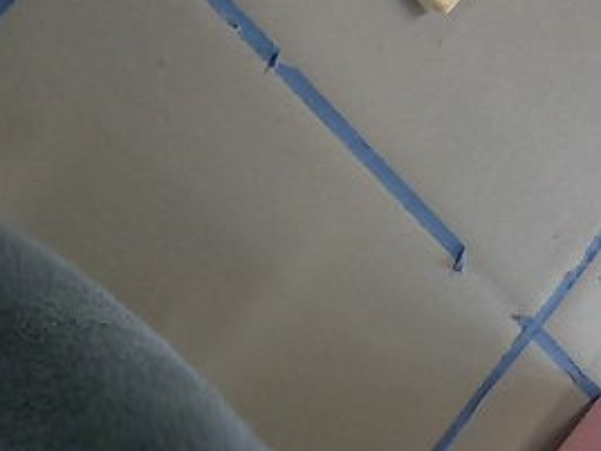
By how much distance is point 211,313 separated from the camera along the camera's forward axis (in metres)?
0.568

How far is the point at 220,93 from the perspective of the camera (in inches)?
21.21

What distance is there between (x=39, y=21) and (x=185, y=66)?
0.255 feet

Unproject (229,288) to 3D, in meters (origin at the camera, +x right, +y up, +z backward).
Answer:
(-0.039, -0.034, -0.570)

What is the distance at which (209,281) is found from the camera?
1.846 ft

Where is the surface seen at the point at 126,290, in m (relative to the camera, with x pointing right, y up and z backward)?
(-0.091, -0.034, -0.540)

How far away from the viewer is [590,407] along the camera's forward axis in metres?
0.740

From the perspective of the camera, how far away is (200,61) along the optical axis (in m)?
0.529

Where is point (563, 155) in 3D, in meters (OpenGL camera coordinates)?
(0.162, 0.042, -0.667)

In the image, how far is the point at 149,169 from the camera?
1.733ft

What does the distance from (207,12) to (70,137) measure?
93 mm

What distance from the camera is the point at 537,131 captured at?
0.652m

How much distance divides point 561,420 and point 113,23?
0.422 m

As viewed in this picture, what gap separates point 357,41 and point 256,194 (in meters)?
0.098

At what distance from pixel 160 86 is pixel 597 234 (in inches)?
12.87

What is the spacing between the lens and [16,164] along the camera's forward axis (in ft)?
1.618

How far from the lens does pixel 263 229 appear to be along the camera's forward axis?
0.571 m

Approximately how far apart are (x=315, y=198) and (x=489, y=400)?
0.204 m
